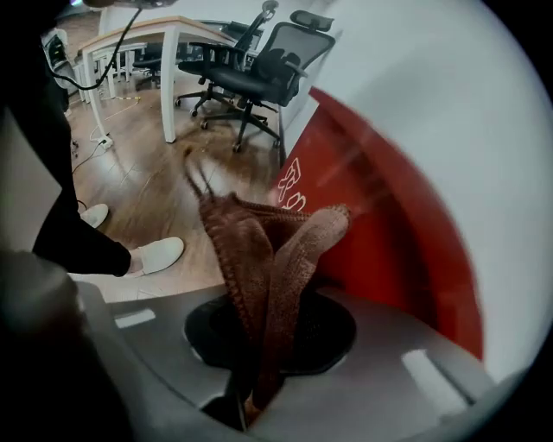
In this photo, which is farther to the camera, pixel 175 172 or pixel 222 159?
pixel 222 159

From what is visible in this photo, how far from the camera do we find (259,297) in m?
0.07

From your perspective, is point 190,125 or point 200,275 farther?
point 190,125

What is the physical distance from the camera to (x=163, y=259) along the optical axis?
34.1cm

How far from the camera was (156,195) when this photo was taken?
42.5 centimetres

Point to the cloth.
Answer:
(269, 251)

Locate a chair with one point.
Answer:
(260, 70)

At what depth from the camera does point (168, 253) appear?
0.35 metres

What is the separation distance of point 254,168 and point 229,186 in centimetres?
21.2

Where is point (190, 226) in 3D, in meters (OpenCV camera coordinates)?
(-0.326, 0.029, 0.444)

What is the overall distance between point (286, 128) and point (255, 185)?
25.88 inches

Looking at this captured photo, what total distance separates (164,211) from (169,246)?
0.15 metres

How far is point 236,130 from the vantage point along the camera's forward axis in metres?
0.83

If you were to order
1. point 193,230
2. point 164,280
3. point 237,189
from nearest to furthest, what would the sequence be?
1. point 164,280
2. point 193,230
3. point 237,189

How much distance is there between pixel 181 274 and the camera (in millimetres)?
364

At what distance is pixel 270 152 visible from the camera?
2.866 feet

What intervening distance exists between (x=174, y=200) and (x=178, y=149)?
0.34 metres

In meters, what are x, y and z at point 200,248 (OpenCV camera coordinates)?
(-0.274, 0.107, 0.430)

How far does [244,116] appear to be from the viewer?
72.2cm
